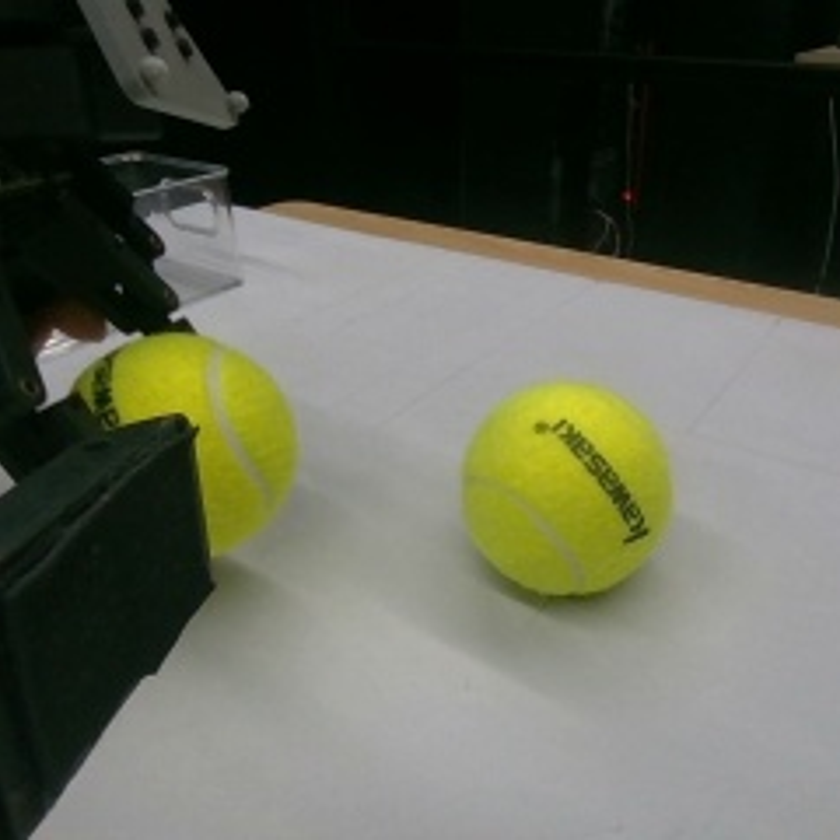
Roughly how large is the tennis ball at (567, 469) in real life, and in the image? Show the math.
Physical size ~ 6.1 cm
Edge pixels: (567, 383), (567, 593)
Size in the image = 593 - 383 = 210 px
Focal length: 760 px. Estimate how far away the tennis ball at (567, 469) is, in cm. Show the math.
Distance = focal length * physical size / size in the image = 760 * 6.1 / 210 = 22.1 cm
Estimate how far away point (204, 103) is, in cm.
19.6
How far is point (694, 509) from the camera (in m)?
0.284
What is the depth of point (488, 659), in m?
0.221
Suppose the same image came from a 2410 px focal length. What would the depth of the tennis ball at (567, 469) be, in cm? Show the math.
Distance = focal length * physical size / size in the image = 2410 * 6.1 / 210 = 70.0 cm
